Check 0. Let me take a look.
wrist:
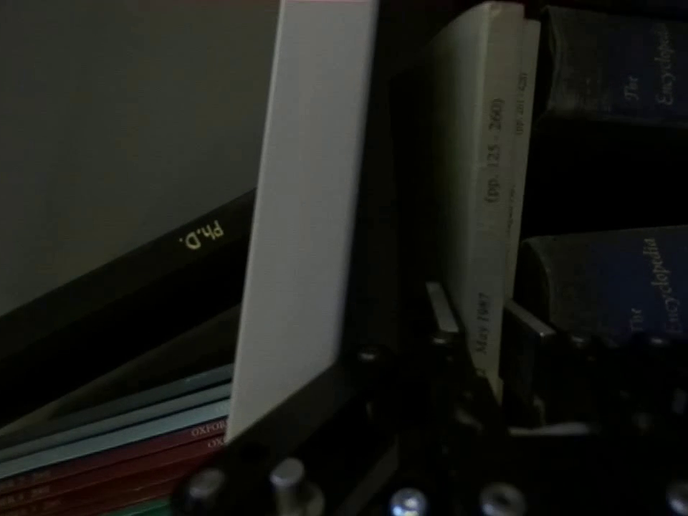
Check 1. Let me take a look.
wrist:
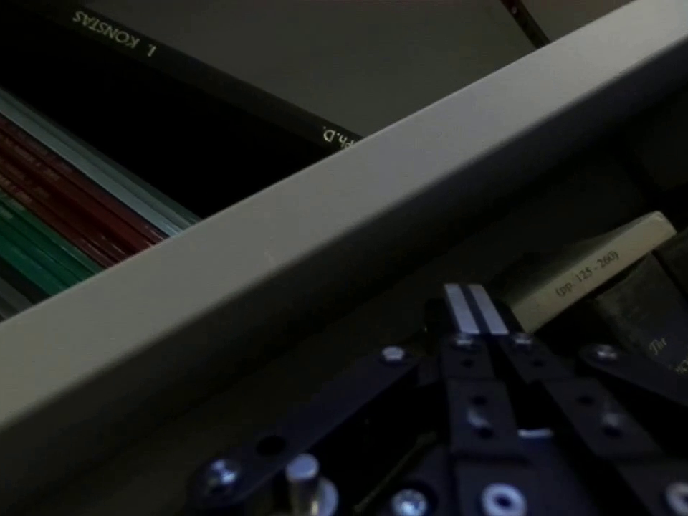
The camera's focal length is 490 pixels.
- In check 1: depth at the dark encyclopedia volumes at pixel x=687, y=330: 23.2cm.
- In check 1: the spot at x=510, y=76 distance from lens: 16.8cm.
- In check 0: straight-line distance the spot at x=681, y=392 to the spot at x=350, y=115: 9.8cm.
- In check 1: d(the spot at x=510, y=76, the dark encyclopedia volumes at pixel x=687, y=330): 16.2cm.
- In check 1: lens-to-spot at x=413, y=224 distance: 19.4cm.
